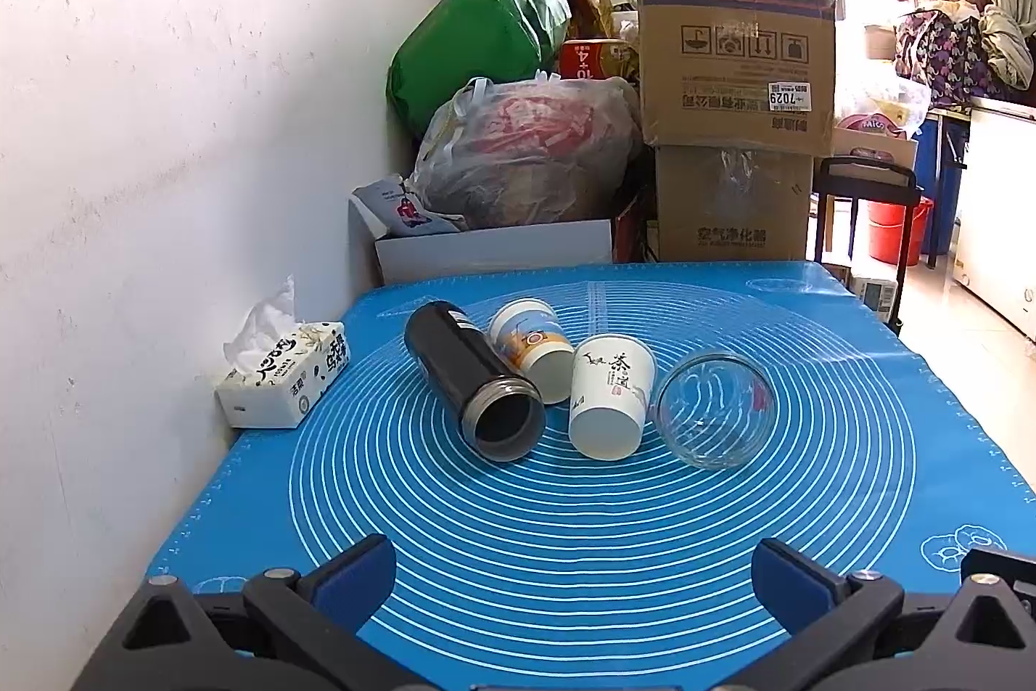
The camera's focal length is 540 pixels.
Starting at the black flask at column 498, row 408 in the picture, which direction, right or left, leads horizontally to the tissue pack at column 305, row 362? left
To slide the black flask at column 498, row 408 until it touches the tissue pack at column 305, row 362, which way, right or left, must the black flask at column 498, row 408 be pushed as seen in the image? left
